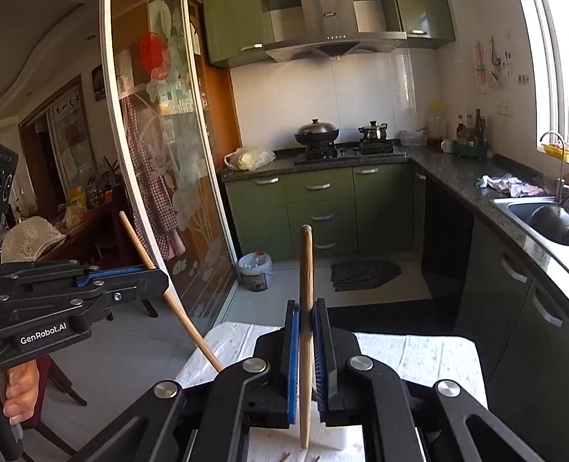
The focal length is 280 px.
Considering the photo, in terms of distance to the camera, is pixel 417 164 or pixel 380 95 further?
pixel 380 95

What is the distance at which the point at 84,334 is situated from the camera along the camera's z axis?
3.79 inches

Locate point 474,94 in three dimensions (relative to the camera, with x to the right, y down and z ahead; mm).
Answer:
(1270, -952, 1428)

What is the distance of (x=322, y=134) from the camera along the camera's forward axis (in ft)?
6.067

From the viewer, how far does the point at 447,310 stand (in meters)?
1.205

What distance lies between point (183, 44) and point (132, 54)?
0.559m

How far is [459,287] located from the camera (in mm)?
1041

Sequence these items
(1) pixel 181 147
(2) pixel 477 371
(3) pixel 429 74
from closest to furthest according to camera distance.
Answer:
1. (2) pixel 477 371
2. (1) pixel 181 147
3. (3) pixel 429 74

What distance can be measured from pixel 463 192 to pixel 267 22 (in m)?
1.775

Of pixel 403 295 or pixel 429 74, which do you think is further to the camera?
pixel 429 74

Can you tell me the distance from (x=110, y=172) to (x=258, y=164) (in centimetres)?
155.3

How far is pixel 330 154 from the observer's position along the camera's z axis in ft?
6.263

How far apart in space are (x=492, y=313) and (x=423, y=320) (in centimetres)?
69.8

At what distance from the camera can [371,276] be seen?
1.889 m

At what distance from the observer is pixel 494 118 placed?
4.250 feet

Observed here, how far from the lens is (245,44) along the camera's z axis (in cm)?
165.1

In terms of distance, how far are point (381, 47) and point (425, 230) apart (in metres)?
1.392

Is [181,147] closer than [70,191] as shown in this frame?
Yes

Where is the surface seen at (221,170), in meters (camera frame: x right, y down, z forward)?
(-0.448, -0.432, 1.947)

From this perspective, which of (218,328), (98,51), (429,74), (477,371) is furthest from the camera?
(98,51)

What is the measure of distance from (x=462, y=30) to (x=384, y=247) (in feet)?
5.709

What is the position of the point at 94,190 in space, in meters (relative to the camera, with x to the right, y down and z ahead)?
(-1.614, -0.354, 1.991)

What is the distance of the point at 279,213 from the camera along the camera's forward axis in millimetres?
1963
